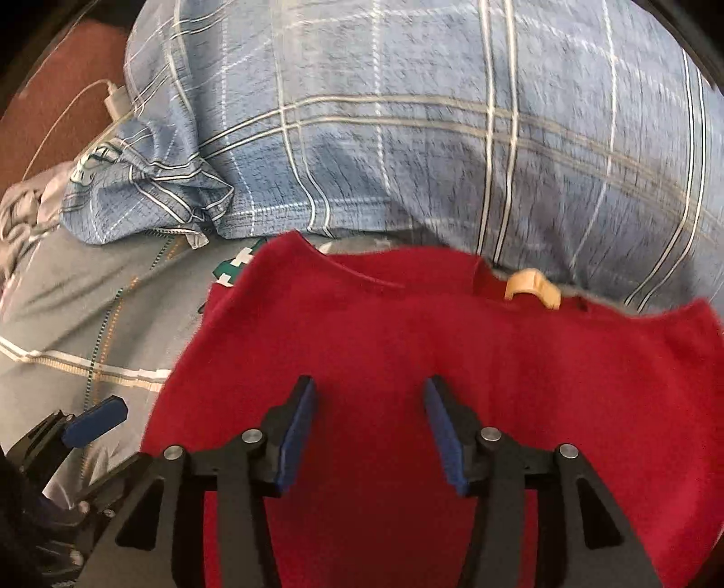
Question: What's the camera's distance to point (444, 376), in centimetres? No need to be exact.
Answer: 11 centimetres

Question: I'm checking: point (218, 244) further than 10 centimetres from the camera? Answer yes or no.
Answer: yes

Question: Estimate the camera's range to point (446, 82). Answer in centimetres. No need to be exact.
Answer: 12 centimetres

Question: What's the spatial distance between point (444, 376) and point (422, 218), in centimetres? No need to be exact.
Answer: 12 centimetres

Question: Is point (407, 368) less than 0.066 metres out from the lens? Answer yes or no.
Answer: no

